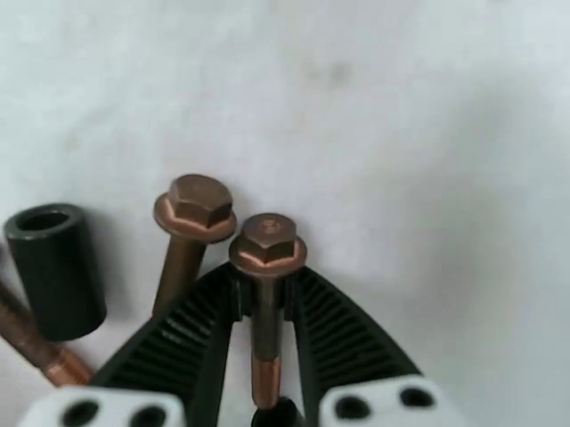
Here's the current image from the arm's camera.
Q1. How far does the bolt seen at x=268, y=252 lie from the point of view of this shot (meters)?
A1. 0.113

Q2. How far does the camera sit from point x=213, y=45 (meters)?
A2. 0.106

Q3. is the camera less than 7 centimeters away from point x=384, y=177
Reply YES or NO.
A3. NO

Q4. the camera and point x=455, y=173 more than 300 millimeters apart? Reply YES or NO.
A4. NO

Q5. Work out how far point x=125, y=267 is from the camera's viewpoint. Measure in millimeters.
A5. 136

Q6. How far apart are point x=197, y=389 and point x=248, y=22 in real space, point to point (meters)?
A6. 0.089

